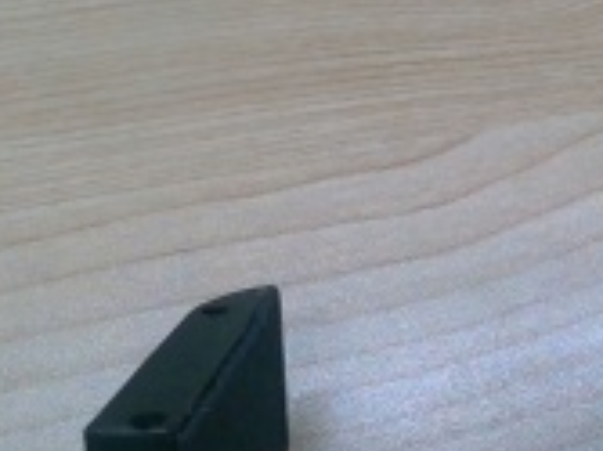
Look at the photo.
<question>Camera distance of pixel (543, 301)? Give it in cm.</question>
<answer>By my estimate, pixel (543, 301) is 11.3 cm from the camera.</answer>
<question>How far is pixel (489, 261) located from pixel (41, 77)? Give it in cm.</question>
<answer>Measured point to point, pixel (489, 261) and pixel (41, 77) are 8.7 cm apart.</answer>
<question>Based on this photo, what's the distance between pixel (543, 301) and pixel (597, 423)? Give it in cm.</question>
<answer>The straight-line distance between pixel (543, 301) and pixel (597, 423) is 2.0 cm.</answer>
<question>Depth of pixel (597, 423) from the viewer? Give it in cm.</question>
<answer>Along the camera's viewing axis, pixel (597, 423) is 10.2 cm out.</answer>
